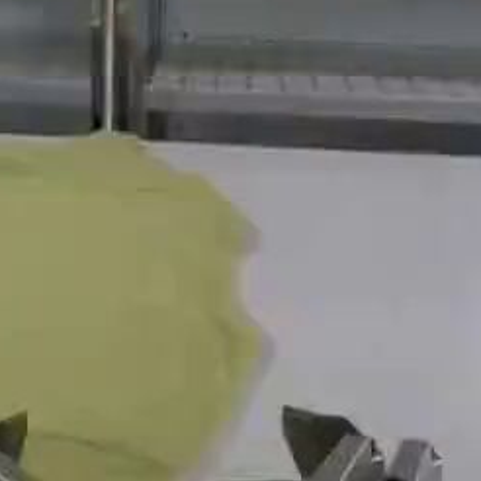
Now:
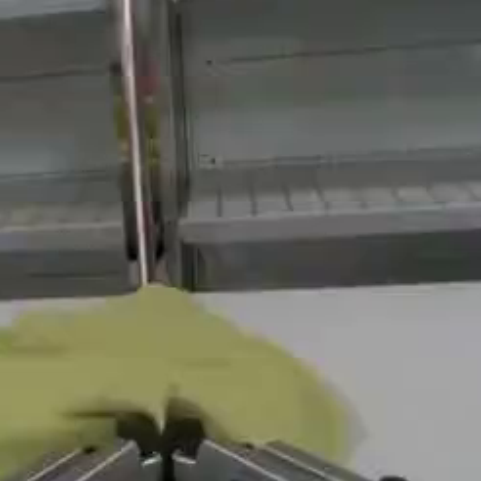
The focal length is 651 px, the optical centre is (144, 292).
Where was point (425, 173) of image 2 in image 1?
[380, 66]
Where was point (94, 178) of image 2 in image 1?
[64, 38]
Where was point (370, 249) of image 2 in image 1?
[322, 136]
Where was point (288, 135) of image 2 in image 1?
[258, 15]
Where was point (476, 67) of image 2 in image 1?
out of view
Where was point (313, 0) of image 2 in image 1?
out of view
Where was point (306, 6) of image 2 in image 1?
out of view
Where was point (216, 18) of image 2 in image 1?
out of view
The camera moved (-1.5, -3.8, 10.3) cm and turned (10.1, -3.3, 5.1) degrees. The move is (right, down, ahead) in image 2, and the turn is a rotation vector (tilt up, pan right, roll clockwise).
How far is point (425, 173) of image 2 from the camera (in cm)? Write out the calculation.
Match in image 1: (380, 66)
Lens distortion: small
Corrected for the turn = (380, 66) rotated by (-10.1, 3.3, -5.1) degrees = (395, 164)
Disparity in x = 395 − 425 = -30 px
Pixels from centre = 395 − 144 = 251 px
Depth = (focal length × move right − pixels from centre × move ahead) ÷ disparity = (651 × (-1.5) − 251 × 10.3) ÷ (-30) = (-976.5 − 2585.3) ÷ (-30) = -3561.8 ÷ (-30) = 118.7 cm
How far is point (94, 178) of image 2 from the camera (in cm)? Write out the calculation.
Match in image 1: (64, 38)
Lens distortion: small
Corrected for the turn = (64, 38) rotated by (-10.1, 3.3, -5.1) degrees = (89, 170)
Disparity in y = 170 − 178 = -8 px, too small to triangulate
Depth ≈ 138.7 cm
